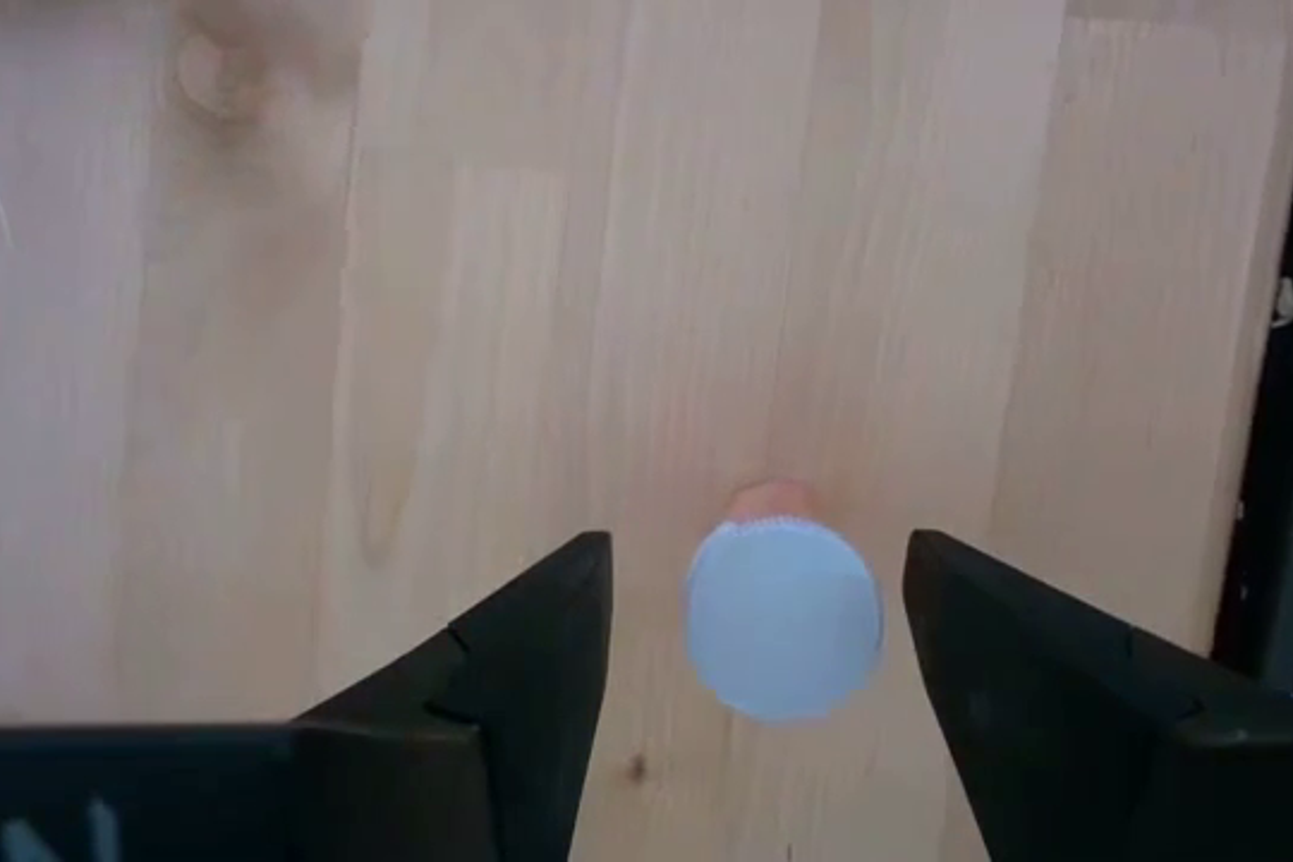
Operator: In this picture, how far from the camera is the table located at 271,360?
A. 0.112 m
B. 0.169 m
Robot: B
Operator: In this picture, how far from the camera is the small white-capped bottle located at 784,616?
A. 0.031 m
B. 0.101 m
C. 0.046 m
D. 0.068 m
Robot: B
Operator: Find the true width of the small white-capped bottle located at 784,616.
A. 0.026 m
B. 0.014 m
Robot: A
